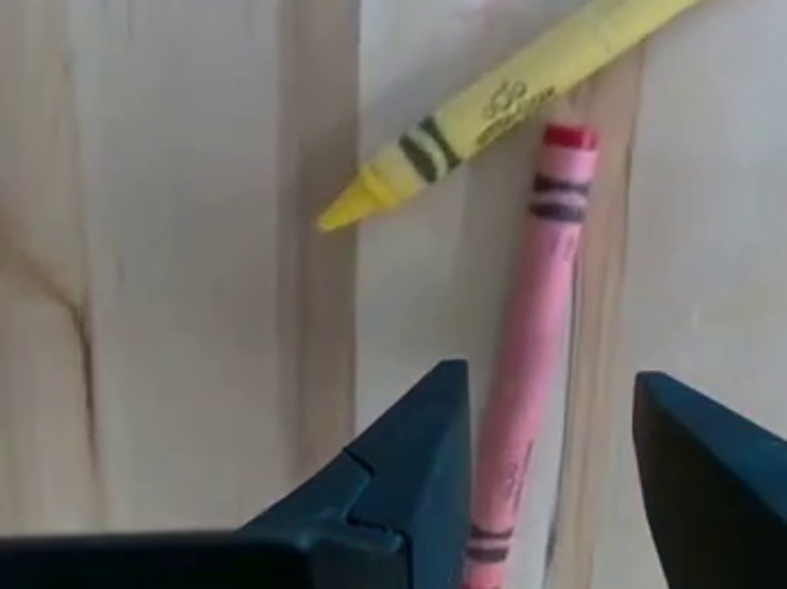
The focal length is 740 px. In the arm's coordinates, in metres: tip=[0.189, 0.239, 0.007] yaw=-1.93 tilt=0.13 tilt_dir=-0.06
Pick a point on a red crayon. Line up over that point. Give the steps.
Red crayon: pixel (528, 353)
Where the gripper would land: (564, 363)
Error right in the picture ~ -0.006 m
Error up in the picture ~ 0.002 m
Picture right, in the arm's axes = (cos(yaw), sin(yaw)) = (cos(-1.93), sin(-1.93)) = (-0.352, -0.936)
Picture up, in the arm's axes = (-sin(yaw), cos(yaw)) = (0.936, -0.352)
Move = error right * picture right + error up * picture up = -0.006 * (-0.352, -0.936) + 0.002 * (0.936, -0.352) = (0.004, 0.005) m
Target = tip + move = (0.189, 0.239) + (0.004, 0.005) = (0.193, 0.244) m
Length of the move = sqrt(0.004**2 + 0.005**2) = 0.006 m
Lined up before the move (within 0.02 m)? 0.006 < 0.02, so yes
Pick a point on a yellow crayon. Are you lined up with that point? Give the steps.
Yellow crayon: pixel (590, 30)
Where the gripper would land: (564, 363)
Error right in the picture ~ 0.001 m
Error up in the picture ~ 0.053 m
Picture right, in the arm's axes = (cos(yaw), sin(yaw)) = (cos(-1.93), sin(-1.93)) = (-0.352, -0.936)
Picture up, in the arm's axes = (-sin(yaw), cos(yaw)) = (0.936, -0.352)
Move = error right * picture right + error up * picture up = 0.001 * (-0.352, -0.936) + 0.053 * (0.936, -0.352) = (0.049, -0.020) m
Target = tip + move = (0.189, 0.239) + (0.049, -0.020) = (0.238, 0.219) m
Length of the move = sqrt(0.049**2 + (-0.020)**2) = 0.053 m
Lined up (within 0.02 m)? 0.053 >= 0.02, so no
